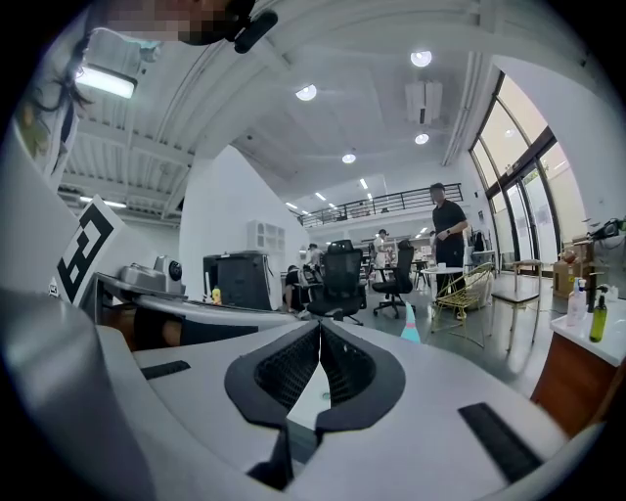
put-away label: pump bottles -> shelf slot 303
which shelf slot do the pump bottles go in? The pump bottles go in shelf slot 303.
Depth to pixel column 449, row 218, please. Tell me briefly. Roughly 4.6 feet from the viewpoint.
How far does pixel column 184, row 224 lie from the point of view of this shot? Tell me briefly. Estimated at 4.2 feet.
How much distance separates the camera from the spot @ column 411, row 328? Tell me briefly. 1.3 feet or so.
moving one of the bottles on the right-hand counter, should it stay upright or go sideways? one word Upright
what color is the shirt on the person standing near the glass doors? The shirt is black.
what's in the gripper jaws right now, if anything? nothing, they're empty
